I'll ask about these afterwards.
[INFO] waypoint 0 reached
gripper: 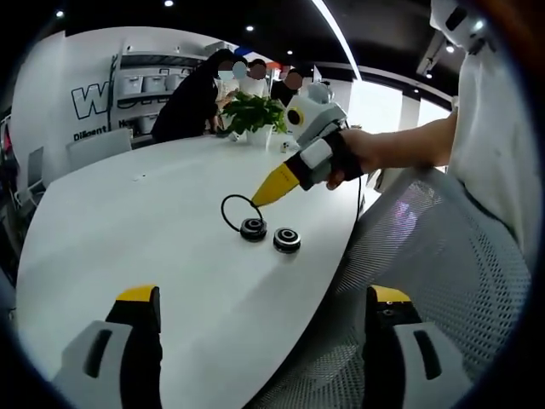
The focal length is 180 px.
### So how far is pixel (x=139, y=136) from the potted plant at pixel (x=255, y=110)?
1.757 metres

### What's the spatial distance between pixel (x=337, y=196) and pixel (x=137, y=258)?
0.475 metres

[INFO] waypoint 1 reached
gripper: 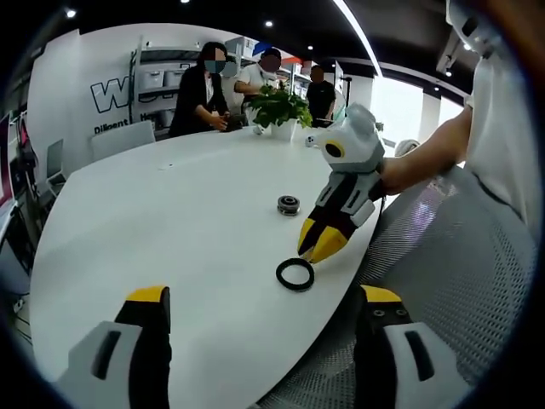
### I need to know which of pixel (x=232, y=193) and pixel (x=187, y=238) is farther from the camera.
pixel (x=232, y=193)

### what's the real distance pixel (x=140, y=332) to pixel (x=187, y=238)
0.215 metres

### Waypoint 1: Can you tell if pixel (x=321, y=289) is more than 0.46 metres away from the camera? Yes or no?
no

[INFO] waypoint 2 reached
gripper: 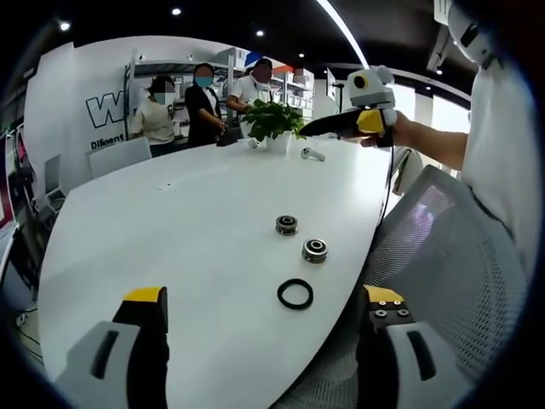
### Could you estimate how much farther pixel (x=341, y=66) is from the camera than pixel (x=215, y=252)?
3.335 metres

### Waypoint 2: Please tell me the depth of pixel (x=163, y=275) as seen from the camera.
0.225 metres

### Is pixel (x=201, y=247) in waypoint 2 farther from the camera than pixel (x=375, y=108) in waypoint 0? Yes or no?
no

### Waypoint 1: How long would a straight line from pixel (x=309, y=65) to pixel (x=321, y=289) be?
5.222 metres

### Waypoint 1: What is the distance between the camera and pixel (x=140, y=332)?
0.047 metres

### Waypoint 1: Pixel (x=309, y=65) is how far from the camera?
3.548 metres

